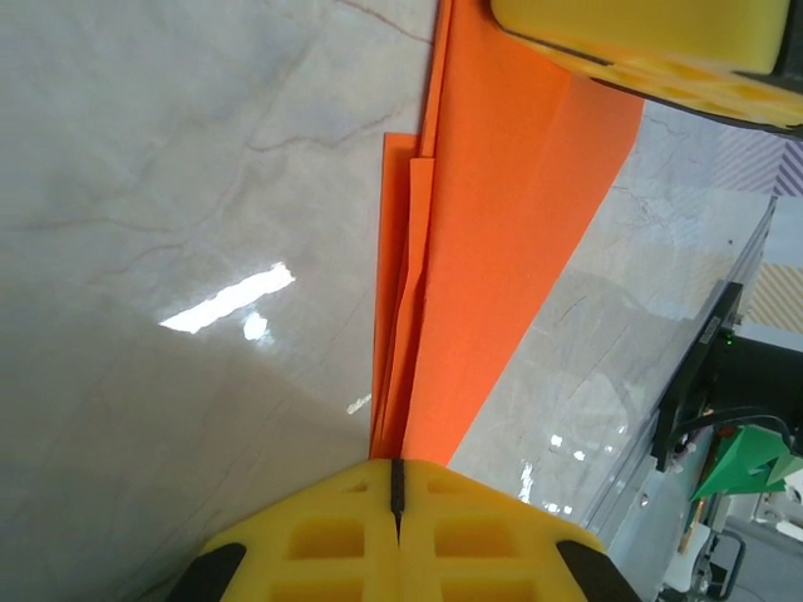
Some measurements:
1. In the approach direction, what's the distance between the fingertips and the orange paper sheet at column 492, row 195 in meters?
0.026 m
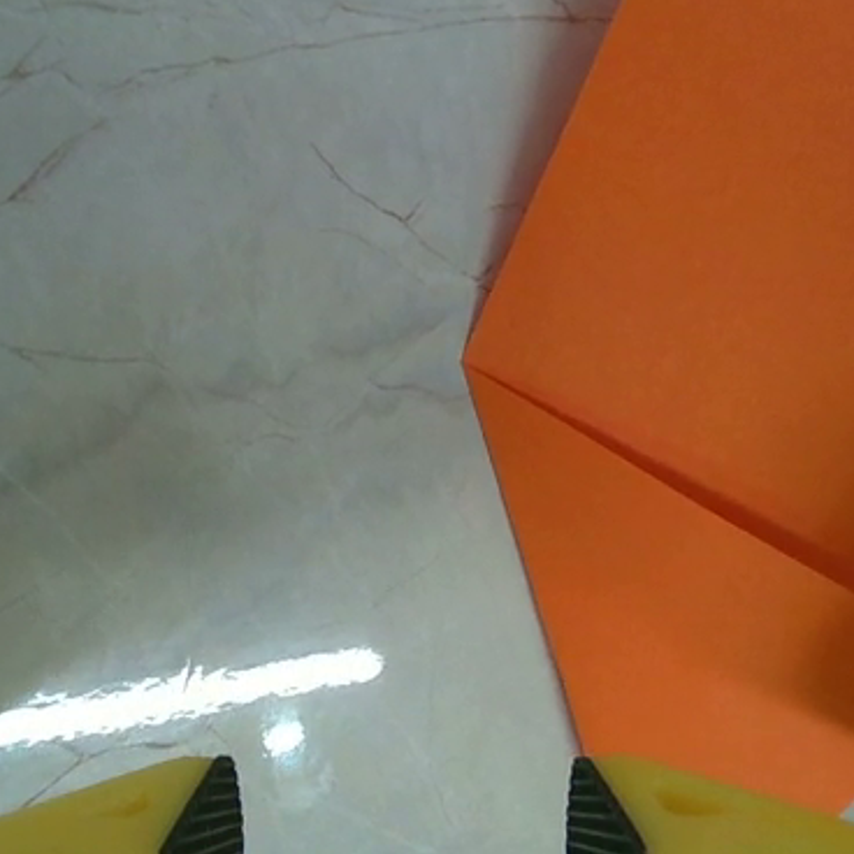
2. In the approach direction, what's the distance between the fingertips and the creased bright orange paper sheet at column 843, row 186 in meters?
0.076 m
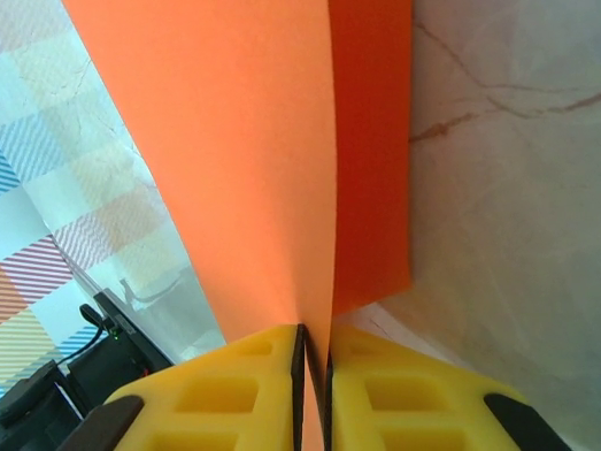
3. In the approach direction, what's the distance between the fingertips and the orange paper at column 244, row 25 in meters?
0.010 m
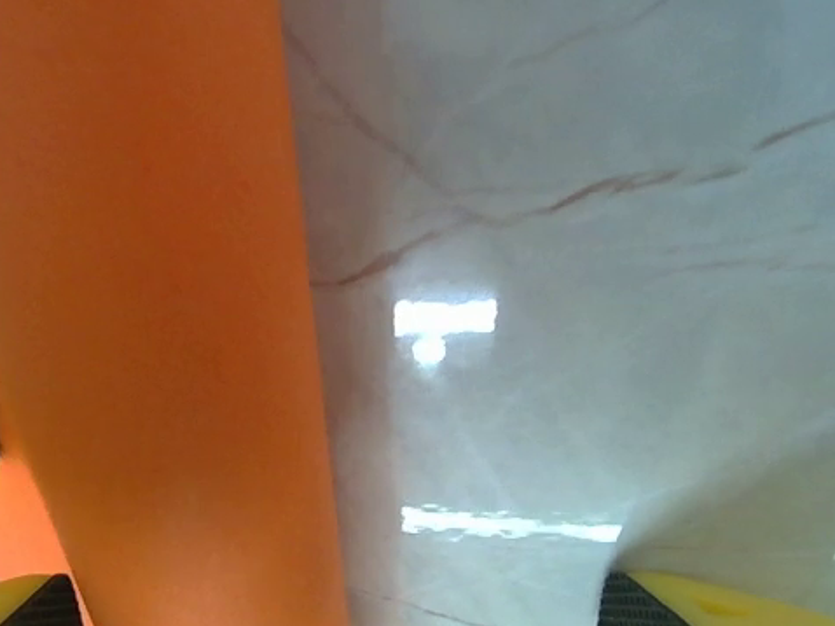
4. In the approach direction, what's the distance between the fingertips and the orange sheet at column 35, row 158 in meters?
0.005 m
